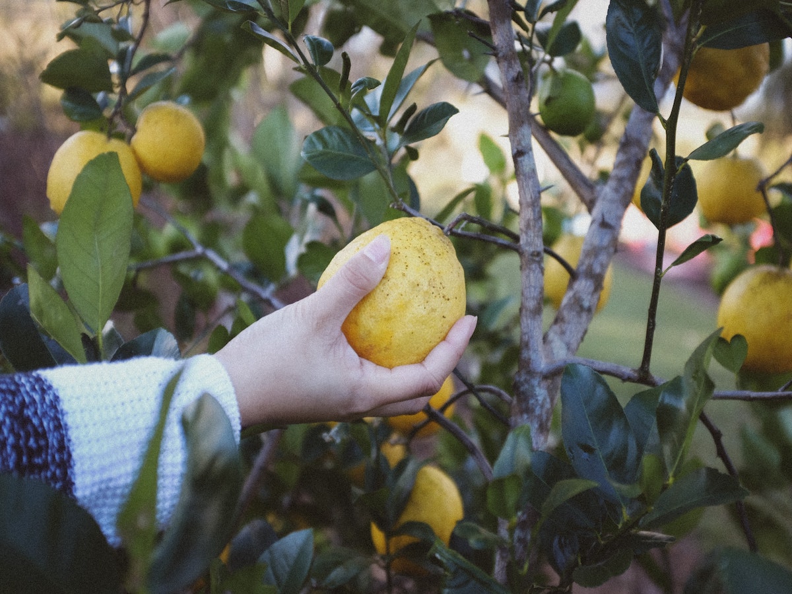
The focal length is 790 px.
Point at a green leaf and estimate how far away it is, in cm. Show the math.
Location: (95, 238)
Opposite edges: (90, 327), (104, 153)
Apparent size = √((104 - 90)² + (327 - 153)²) = 175 px
Real size ≈ 10.3 cm
Depth = focal length × real size / apparent size = 790 × 10.3 / 175 = 46.5 cm
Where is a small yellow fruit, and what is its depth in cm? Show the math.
Location: (405, 294)
Opposite edges: (383, 365), (428, 222)
Apparent size = √((428 - 383)² + (365 - 222)²) = 150 px
Real size ≈ 9.1 cm
Depth = focal length × real size / apparent size = 790 × 9.1 / 150 = 47.9 cm
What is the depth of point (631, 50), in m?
0.44
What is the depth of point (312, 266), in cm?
68.4
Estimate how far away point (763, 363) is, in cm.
57.9
